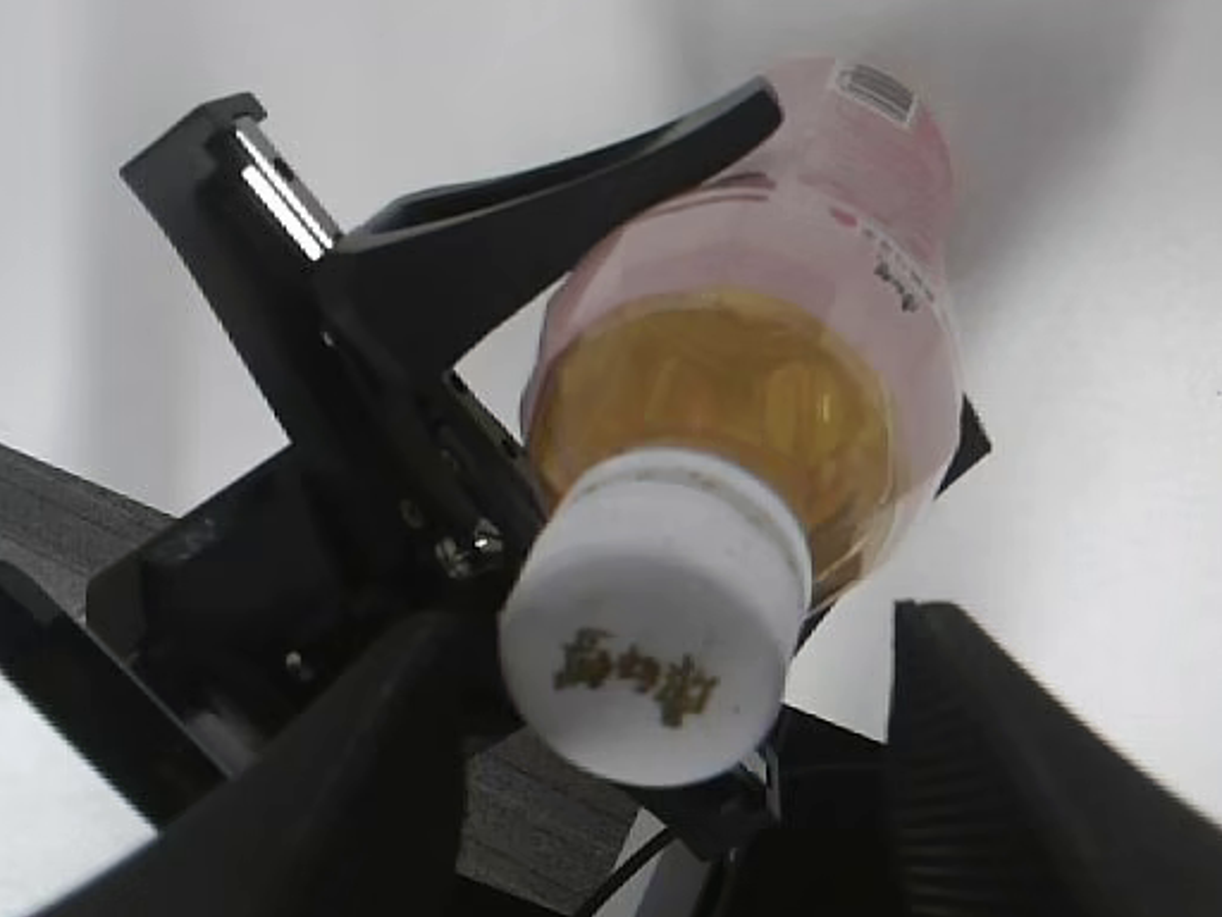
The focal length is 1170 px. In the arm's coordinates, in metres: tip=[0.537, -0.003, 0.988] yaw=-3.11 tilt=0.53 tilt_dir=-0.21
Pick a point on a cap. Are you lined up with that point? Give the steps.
Cap: at (643, 622)
Spot straight below the gripper: (676, 687)
Gap right in the picture ≈ 0.003 m
Gap up in the picture ≈ 0.014 m
Picture right, in the arm's axes = (cos(yaw), sin(yaw)) = (cos(-3.11), sin(-3.11)) = (-1.000, -0.032)
Picture up, in the arm's axes = (-sin(yaw), cos(yaw)) = (0.032, -1.000)
Move = gap right × picture right + gap up × picture up = 0.003 × (-1.000, -0.032) + 0.014 × (0.032, -1.000) = (-0.003, -0.014) m
Goal = tip + move = (0.537, -0.003) + (-0.003, -0.014) = (0.534, -0.017) m
Length of the move = √((-0.003)² + (-0.014)²) = 0.014 m
Lined up (within 0.02 m)? 0.014 < 0.02, so yes
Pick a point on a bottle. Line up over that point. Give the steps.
Bottle: at (757, 368)
Spot straight below the gripper: (676, 687)
Gap right in the picture ≈ -0.001 m
Gap up in the picture ≈ 0.030 m
Picture right, in the arm's axes = (cos(yaw), sin(yaw)) = (cos(-3.11), sin(-3.11)) = (-1.000, -0.032)
Picture up, in the arm's axes = (-sin(yaw), cos(yaw)) = (0.032, -1.000)
Move = gap right × picture right + gap up × picture up = -0.001 × (-1.000, -0.032) + 0.030 × (0.032, -1.000) = (0.002, -0.030) m
Goal = tip + move = (0.537, -0.003) + (0.002, -0.030) = (0.539, -0.033) m
Length of the move = √(0.002² + (-0.030)²) = 0.030 m
Lined up to begin with (within 0.02 m)? 0.030 ≥ 0.02, so no
